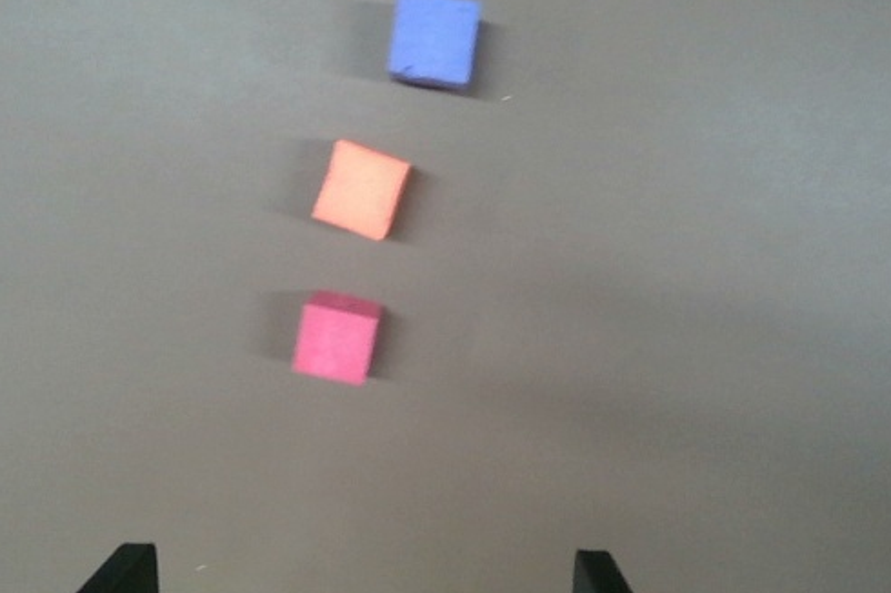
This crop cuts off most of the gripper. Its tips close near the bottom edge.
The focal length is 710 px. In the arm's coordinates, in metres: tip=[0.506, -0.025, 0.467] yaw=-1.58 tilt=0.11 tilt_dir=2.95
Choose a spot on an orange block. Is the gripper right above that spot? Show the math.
Orange block: pixel (360, 191)
Spot straight below the gripper: (410, 287)
Offset right in the image ≈ -0.035 m
Offset up in the image ≈ 0.086 m
Image right, in the arm's axes = (cos(yaw), sin(yaw)) = (cos(-1.58), sin(-1.58)) = (-0.009, -1.000)
Image up, in the arm's axes = (-sin(yaw), cos(yaw)) = (1.000, -0.009)
Move = offset right × image right + offset up × image up = -0.035 × (-0.009, -1.000) + 0.086 × (1.000, -0.009) = (0.086, 0.034) m
Goal = tip + move = (0.506, -0.025) + (0.086, 0.034) = (0.592, 0.009) m
Length of the move = √(0.086² + 0.034²) = 0.092 m
Lined up (within 0.02 m)? 0.092 ≥ 0.02, so no
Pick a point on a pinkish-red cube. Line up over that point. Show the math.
Pinkish-red cube: pixel (335, 339)
Spot straight below the gripper: (410, 287)
Offset right in the image ≈ -0.061 m
Offset up in the image ≈ -0.034 m
Image right, in the arm's axes = (cos(yaw), sin(yaw)) = (cos(-1.58), sin(-1.58)) = (-0.009, -1.000)
Image up, in the arm's axes = (-sin(yaw), cos(yaw)) = (1.000, -0.009)
Move = offset right × image right + offset up × image up = -0.061 × (-0.009, -1.000) + (-0.034) × (1.000, -0.009) = (-0.033, 0.061) m
Goal = tip + move = (0.506, -0.025) + (-0.033, 0.061) = (0.473, 0.036) m
Length of the move = √((-0.033)² + 0.061²) = 0.069 m
Already lined up (within 0.02 m)? 0.069 ≥ 0.02, so no
